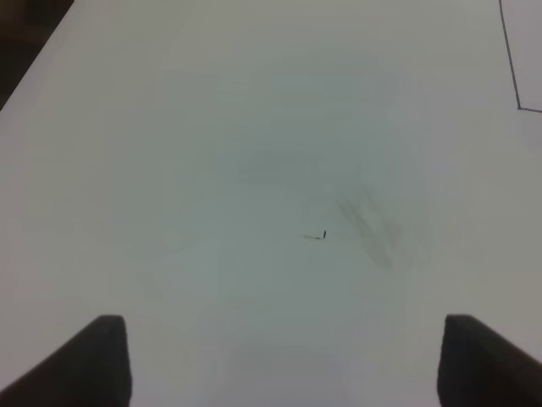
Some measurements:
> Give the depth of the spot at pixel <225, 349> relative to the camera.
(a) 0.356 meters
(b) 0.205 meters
a
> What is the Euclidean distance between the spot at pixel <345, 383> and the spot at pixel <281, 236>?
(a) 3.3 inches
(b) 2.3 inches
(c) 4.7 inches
c
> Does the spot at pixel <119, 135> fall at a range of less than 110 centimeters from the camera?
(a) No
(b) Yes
b
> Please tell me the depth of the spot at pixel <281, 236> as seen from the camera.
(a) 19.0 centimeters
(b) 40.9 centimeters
b
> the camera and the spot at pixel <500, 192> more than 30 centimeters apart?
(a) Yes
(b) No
a
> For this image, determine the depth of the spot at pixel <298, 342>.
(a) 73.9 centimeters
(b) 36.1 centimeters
b
